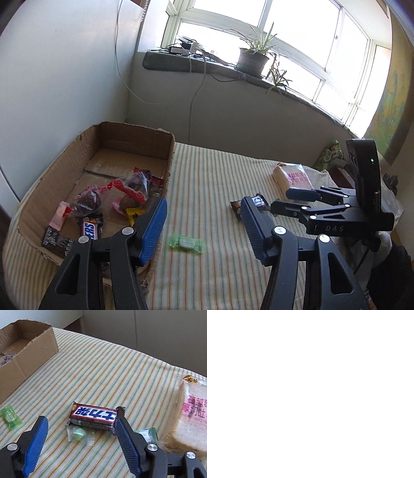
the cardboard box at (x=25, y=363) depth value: 22 cm
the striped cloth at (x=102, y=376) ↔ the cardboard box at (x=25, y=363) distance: 14 cm
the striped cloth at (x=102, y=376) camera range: 24 cm
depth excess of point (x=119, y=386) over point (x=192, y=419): 8 cm
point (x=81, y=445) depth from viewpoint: 18 cm
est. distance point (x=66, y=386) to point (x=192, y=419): 20 cm
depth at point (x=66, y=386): 23 cm
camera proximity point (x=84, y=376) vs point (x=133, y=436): point (x=133, y=436)
